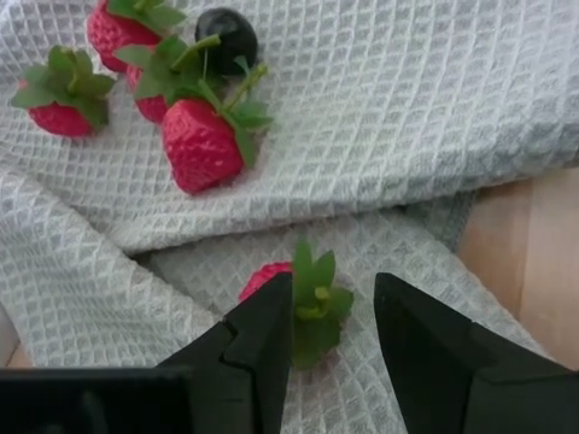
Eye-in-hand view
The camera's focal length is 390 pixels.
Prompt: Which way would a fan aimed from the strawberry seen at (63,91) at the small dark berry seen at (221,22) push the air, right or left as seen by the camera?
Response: Right.

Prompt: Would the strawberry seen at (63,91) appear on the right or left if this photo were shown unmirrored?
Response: Left.

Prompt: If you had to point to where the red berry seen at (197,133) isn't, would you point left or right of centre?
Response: Right.

